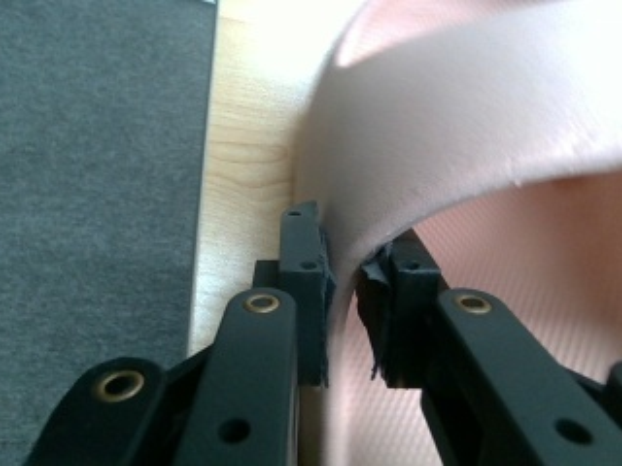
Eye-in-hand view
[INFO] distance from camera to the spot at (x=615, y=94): 8 centimeters.
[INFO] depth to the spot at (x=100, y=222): 76 centimeters.
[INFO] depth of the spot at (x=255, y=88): 17 centimeters.
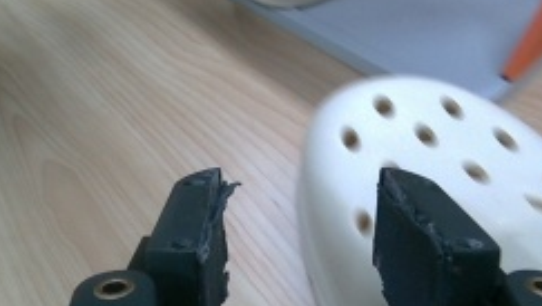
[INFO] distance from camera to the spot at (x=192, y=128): 29 centimeters.
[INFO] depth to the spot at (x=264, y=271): 22 centimeters.
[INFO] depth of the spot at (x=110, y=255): 24 centimeters.
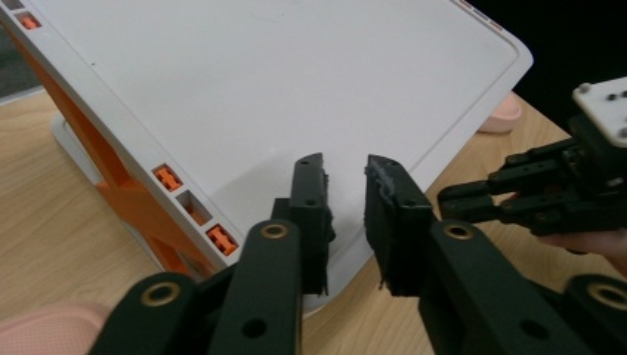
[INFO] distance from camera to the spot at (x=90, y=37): 12 centimeters.
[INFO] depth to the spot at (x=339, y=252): 10 centimeters.
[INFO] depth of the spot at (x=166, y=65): 13 centimeters.
